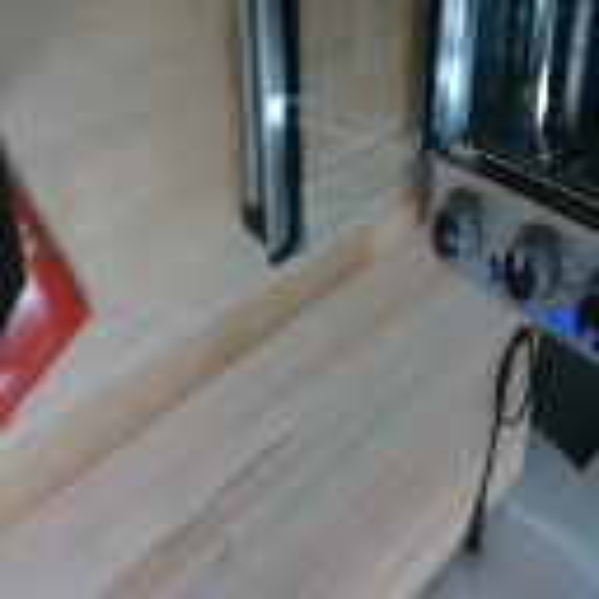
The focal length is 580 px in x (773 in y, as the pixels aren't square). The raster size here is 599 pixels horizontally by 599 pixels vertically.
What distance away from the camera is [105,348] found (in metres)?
0.368

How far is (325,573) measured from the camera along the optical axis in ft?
1.934

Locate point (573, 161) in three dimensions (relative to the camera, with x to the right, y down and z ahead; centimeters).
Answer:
(20.0, -7.5, 42.9)

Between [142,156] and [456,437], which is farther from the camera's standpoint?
[456,437]

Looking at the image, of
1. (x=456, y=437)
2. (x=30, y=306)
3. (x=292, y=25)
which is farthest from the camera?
(x=456, y=437)

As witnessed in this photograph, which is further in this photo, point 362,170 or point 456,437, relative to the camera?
point 456,437

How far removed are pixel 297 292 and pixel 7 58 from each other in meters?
0.239

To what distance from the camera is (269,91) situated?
1.146ft

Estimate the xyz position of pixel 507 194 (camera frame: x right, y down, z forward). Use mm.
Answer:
(155, -58, 435)

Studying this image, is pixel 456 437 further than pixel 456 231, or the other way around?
pixel 456 437

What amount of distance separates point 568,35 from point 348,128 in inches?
6.36

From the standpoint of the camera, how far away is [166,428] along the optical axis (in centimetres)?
41.6

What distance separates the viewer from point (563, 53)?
42.1 centimetres

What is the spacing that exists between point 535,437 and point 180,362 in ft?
2.374

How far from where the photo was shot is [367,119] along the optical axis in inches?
17.48

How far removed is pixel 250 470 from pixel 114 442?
0.415 feet

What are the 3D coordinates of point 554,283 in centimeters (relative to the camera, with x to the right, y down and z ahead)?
(18.3, -0.8, 41.9)

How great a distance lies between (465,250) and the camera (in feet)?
1.531

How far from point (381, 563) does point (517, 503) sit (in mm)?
306

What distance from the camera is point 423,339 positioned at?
59.4 cm

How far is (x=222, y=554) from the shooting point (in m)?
0.484

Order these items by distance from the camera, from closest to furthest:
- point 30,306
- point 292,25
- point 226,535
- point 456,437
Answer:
point 30,306
point 292,25
point 226,535
point 456,437

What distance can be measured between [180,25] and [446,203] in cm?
23.3
